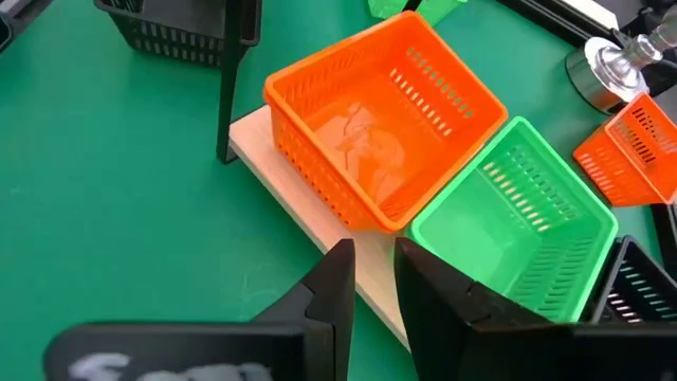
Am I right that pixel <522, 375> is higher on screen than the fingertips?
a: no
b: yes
a
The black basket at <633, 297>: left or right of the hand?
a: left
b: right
b
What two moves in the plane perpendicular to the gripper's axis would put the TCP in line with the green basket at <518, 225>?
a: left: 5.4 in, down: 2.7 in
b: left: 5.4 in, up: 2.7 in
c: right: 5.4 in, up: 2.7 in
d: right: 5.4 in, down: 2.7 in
d
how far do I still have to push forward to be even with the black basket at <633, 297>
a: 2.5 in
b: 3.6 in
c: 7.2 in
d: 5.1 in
d
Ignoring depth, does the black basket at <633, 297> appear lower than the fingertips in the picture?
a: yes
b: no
a
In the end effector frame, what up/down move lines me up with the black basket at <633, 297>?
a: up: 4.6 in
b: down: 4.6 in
b
